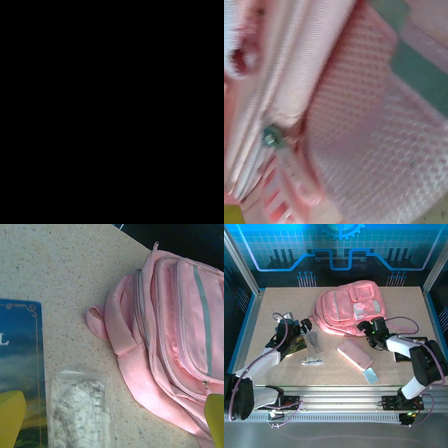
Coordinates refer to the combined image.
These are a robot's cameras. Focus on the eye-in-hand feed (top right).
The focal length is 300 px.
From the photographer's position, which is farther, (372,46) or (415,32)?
(372,46)

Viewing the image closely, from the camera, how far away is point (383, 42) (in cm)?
9.3

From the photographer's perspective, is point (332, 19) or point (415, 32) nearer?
point (415, 32)

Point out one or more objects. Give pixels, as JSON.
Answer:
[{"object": "mesh side pocket", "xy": [376, 167]}]

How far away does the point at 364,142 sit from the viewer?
9.9 cm

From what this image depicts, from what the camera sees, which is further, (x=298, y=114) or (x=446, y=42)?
(x=298, y=114)

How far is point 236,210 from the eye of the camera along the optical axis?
0.313 feet

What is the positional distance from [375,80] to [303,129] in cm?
5.0

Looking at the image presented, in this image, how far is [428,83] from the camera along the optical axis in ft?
0.24

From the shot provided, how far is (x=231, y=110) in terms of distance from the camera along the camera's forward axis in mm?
162

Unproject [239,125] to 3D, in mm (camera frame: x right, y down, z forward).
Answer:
(-45, 6, 150)

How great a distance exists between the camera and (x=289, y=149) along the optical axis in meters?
0.14

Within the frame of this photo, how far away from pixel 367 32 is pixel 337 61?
17 mm

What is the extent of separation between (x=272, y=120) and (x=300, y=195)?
3.5cm

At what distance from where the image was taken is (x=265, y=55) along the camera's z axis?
0.12 metres

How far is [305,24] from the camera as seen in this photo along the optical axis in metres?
0.10

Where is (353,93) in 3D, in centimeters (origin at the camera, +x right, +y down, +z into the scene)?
(0.6, -0.6, 10.5)
